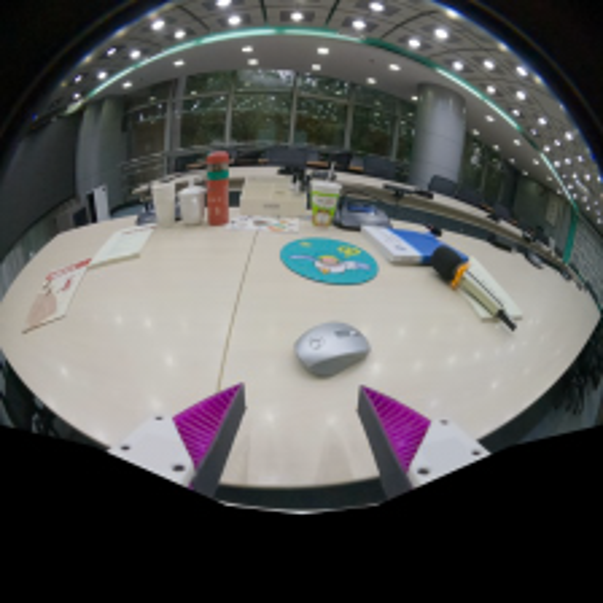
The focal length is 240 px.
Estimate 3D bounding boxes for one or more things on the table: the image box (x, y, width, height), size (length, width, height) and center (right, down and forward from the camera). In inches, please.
silver computer mouse: [293, 323, 78, 54], [3.6, 2.1, 1.3], [1.6, 2.4, 11.1] in

